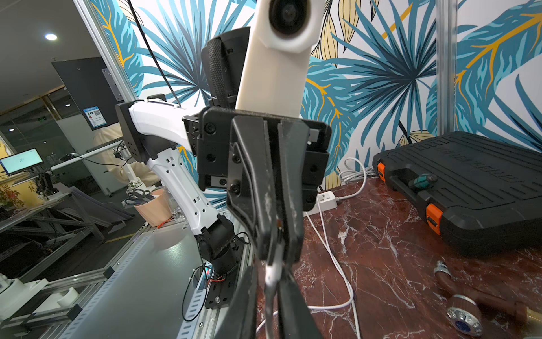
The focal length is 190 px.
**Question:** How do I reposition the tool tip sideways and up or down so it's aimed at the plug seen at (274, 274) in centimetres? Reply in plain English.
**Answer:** The planar move that aligns the end effector with the plug seen at (274, 274) is 0.3 cm right and 2.0 cm up.

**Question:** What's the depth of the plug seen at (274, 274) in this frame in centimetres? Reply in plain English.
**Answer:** The plug seen at (274, 274) is at a depth of 7.4 cm.

